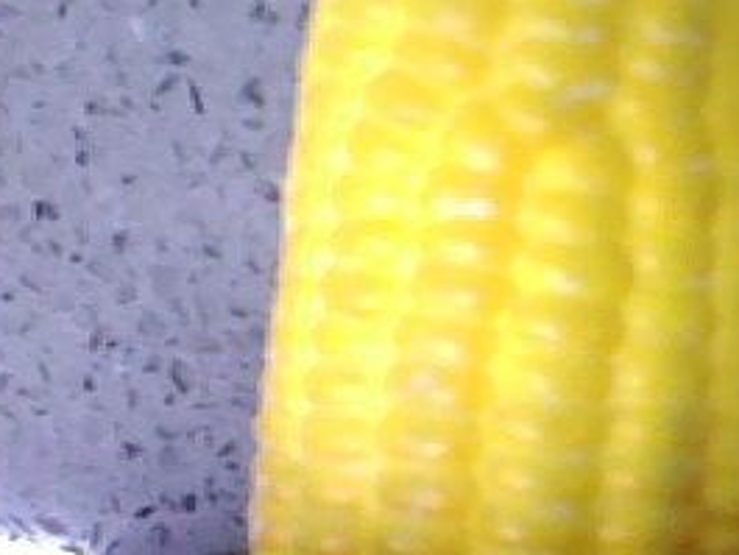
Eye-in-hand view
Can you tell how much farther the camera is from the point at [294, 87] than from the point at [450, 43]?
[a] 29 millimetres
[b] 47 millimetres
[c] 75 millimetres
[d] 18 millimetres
b
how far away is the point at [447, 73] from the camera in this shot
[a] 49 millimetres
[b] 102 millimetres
b
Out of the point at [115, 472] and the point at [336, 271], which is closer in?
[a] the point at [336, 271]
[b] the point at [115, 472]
a
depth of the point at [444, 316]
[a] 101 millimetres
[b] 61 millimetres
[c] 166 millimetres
a
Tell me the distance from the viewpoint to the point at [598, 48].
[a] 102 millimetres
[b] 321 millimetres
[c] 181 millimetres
a
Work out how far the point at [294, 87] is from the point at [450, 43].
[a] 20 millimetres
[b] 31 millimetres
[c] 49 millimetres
c
